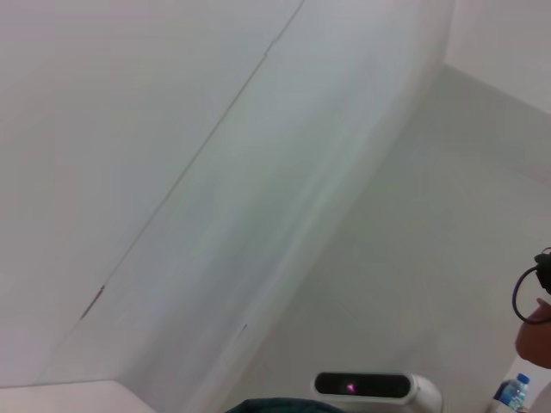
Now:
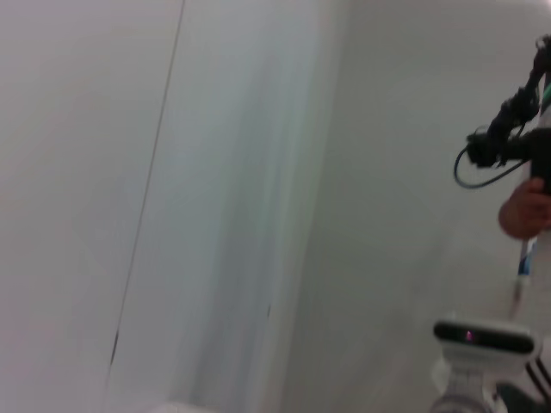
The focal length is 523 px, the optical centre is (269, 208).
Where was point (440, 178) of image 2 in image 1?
[457, 271]
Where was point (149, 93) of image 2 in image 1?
[247, 53]
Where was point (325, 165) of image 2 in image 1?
[352, 211]
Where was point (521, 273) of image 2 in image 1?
[496, 399]
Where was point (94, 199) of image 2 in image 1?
[149, 132]
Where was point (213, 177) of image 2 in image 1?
[259, 170]
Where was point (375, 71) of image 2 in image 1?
[437, 144]
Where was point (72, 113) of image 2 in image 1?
[172, 31]
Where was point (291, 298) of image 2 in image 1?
[266, 324]
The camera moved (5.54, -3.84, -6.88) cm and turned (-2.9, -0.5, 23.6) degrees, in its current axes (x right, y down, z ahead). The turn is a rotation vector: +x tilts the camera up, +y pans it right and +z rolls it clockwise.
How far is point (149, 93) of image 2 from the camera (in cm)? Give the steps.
Match in image 1: (247, 53)
Lens distortion: small
Corrected for the turn = (247, 53) rotated by (2.9, 0.5, -23.6) degrees = (185, 46)
Disparity in y = 46 − 93 = -47 px
Pixels from centre = 46 − 208 = -162 px
Depth = (focal length × move down − pixels from centre × move ahead) / disparity = (523 × (-3.84) − (-162) × (-6.88)) / (-47) = (-2008.32 − 1114.56) / (-47) = -3122.88 / (-47) = 66.4 cm
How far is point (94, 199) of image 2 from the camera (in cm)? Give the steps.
Match in image 1: (149, 132)
Lens distortion: small
Corrected for the turn = (149, 132) rotated by (2.9, 0.5, -23.6) degrees = (127, 160)
Disparity in y = 160 − 199 = -39 px
Pixels from centre = 160 − 208 = -48 px
Depth = (focal length × move down − pixels from centre × move ahead) / disparity = (523 × (-3.84) − (-48) × (-6.88)) / (-39) = (-2008.32 − 330.24) / (-39) = -2338.56 / (-39) = 60.0 cm
